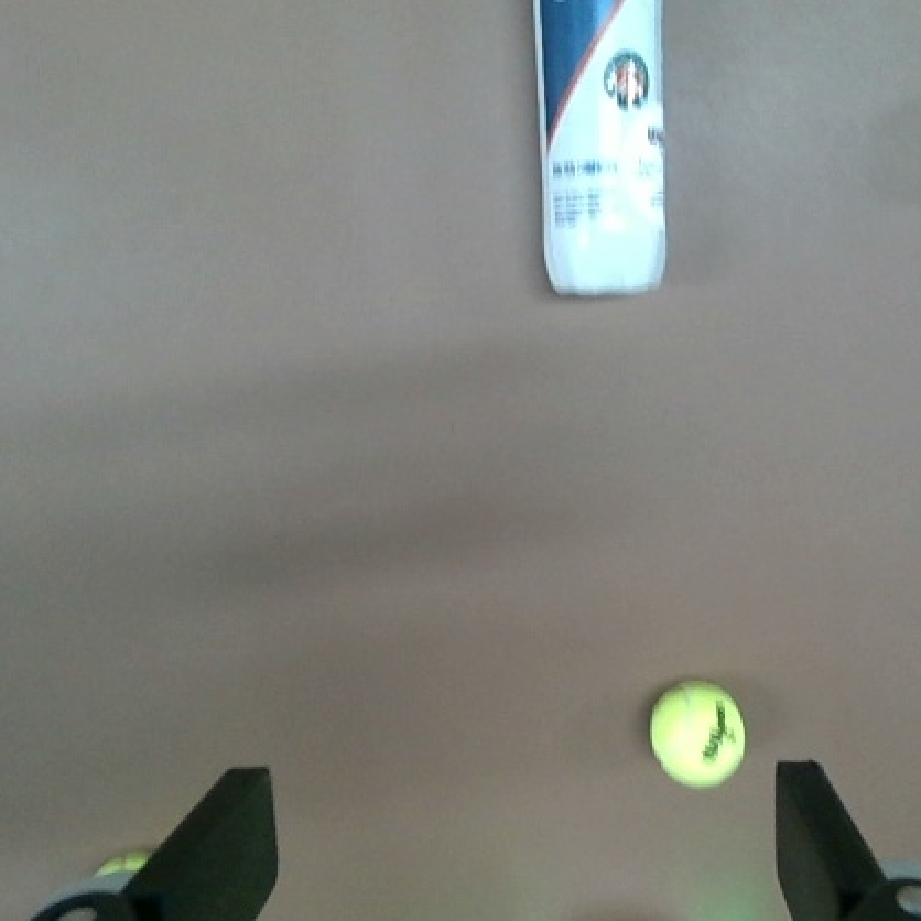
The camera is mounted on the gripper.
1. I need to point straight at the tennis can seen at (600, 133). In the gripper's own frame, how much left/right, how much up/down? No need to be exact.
Right 1 inch, up 8 inches.
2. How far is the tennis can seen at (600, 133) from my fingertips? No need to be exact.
About 16 inches.
